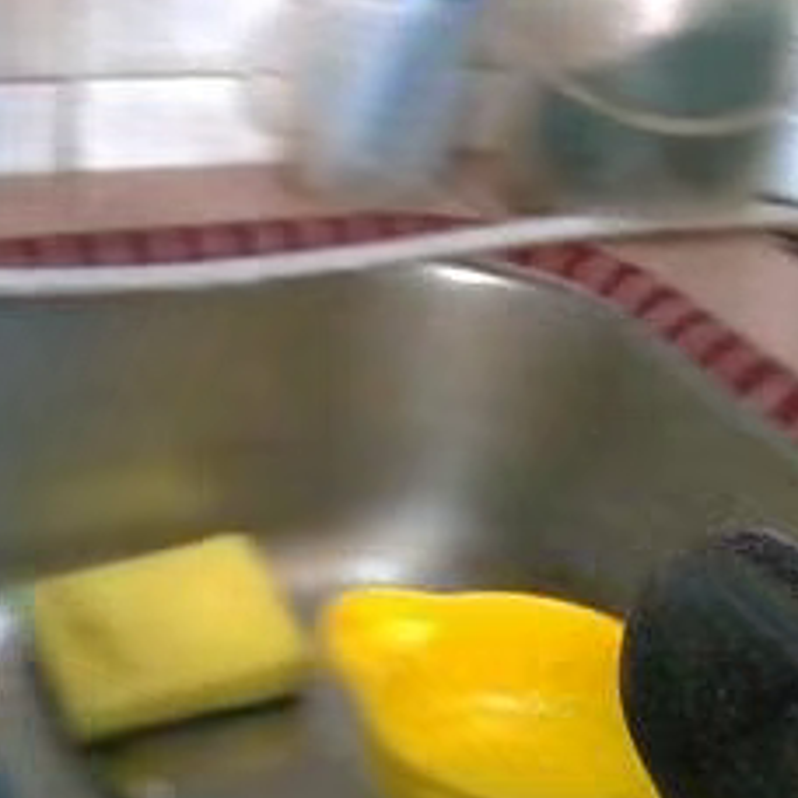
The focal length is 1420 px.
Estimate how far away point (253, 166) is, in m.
0.56
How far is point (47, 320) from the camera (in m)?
0.48
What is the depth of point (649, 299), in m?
0.49
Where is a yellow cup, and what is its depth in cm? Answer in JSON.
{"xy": [502, 729], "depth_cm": 45.4}
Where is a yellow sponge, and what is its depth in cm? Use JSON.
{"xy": [166, 628], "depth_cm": 51.4}
